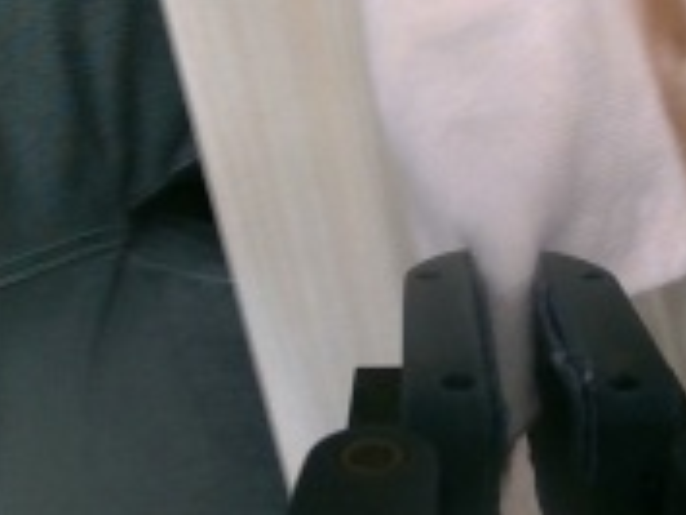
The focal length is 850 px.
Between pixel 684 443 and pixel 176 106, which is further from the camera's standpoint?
pixel 176 106

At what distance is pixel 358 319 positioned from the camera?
273 millimetres

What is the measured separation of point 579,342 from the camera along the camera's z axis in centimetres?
8.6

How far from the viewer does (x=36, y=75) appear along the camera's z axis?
1.217ft

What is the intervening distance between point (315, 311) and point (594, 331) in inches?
7.57

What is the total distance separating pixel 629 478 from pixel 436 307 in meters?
0.030

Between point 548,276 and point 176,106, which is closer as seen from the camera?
point 548,276

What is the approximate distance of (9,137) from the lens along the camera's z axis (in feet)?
1.230

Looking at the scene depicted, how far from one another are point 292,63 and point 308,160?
0.031 m

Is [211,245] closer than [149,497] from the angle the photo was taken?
No

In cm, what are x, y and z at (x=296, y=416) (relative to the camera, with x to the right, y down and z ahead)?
(-1.5, 5.3, 28.2)

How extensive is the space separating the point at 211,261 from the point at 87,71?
102mm

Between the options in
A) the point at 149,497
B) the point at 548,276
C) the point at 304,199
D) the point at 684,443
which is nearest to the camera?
the point at 684,443

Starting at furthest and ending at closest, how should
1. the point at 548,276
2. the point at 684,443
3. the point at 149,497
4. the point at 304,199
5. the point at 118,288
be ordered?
the point at 118,288, the point at 149,497, the point at 304,199, the point at 548,276, the point at 684,443

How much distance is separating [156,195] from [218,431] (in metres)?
0.120

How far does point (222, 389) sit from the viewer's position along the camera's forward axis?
1.262 feet

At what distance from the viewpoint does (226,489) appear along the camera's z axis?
14.79 inches

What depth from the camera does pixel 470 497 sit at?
0.259ft

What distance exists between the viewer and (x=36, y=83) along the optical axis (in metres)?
0.372

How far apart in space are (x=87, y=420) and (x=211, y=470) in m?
0.062

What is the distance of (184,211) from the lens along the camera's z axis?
43.4 cm

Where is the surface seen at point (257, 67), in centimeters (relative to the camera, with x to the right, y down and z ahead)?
(-2.6, -6.1, 27.5)

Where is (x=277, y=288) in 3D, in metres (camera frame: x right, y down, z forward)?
(-0.021, 0.010, 0.280)
